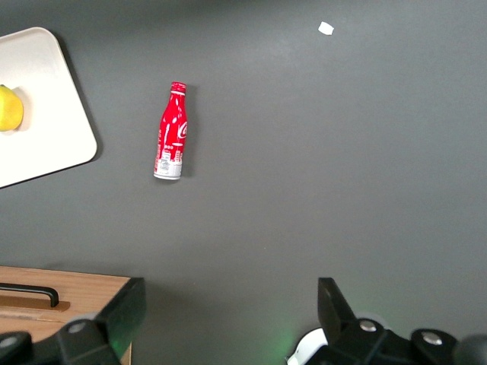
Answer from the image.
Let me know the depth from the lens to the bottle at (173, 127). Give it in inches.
Approx. 22.0 in.
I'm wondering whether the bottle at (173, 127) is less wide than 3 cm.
No.
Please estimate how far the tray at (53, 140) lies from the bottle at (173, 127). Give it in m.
Approx. 0.259 m.
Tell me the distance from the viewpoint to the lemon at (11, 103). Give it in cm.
Approx. 54.4 cm.
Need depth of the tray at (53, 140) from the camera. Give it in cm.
Approx. 59.5 cm.
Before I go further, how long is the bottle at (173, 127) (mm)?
Approx. 190 mm.
